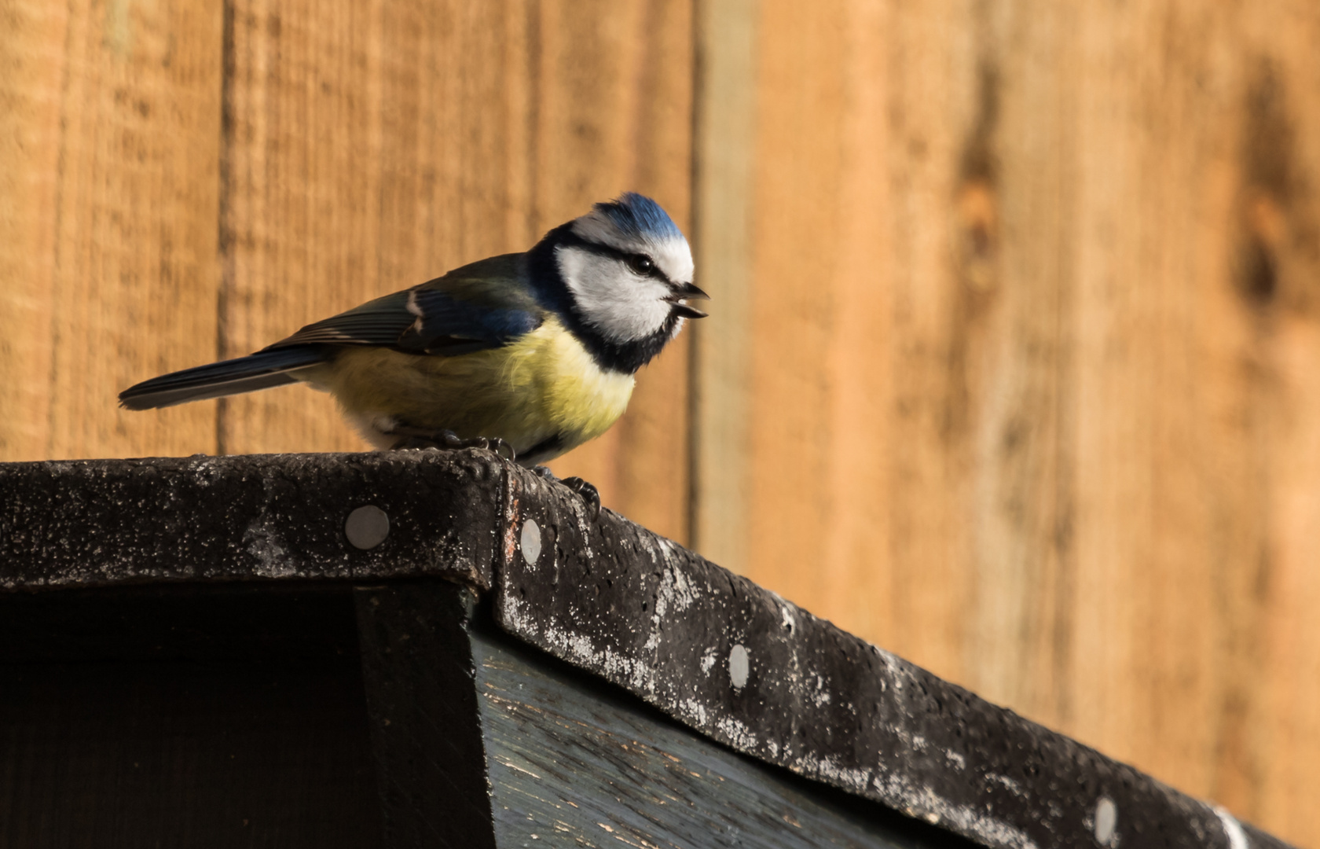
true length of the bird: 11.3 centimeters
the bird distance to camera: 45.6 centimeters
